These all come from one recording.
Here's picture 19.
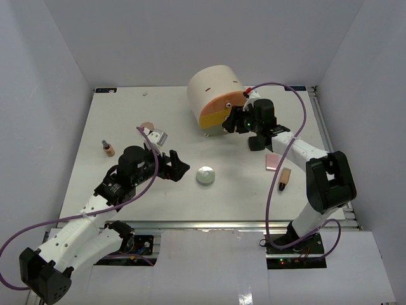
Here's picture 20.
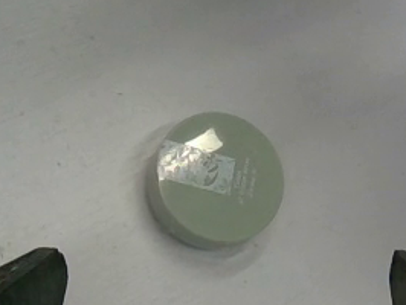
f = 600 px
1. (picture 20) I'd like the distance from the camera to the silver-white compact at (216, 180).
Along the camera's viewing axis, the silver-white compact at (216, 180) is 33.5 centimetres out.
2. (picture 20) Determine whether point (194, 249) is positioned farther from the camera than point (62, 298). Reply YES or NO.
YES
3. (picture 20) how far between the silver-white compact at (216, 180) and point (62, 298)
The Euclidean distance from the silver-white compact at (216, 180) to point (62, 298) measures 18.9 centimetres.
